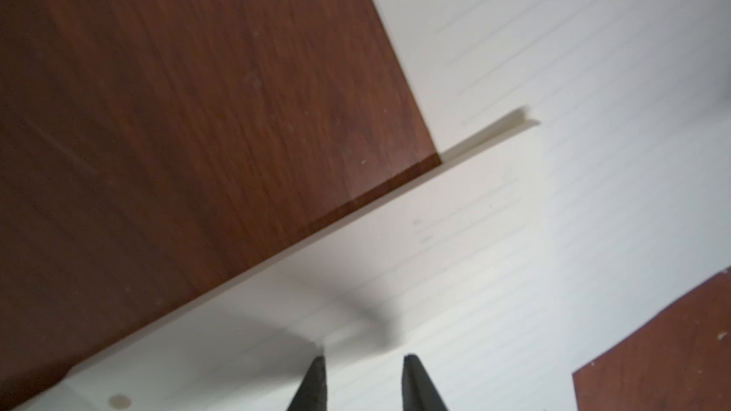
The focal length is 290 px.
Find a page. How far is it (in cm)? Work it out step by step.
Position in the image: (424, 278)
Edge pixels: (113, 346), (549, 287)
Span in pixels = √((549 - 113)² + (346 - 287)²) = 440 px
Real span ≈ 15.1 cm
Depth = focal length · real span / span in pixels = 290 · 15.1 / 440 = 10.0 cm
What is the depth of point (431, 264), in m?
0.099
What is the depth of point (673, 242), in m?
0.125
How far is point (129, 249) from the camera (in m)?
0.076
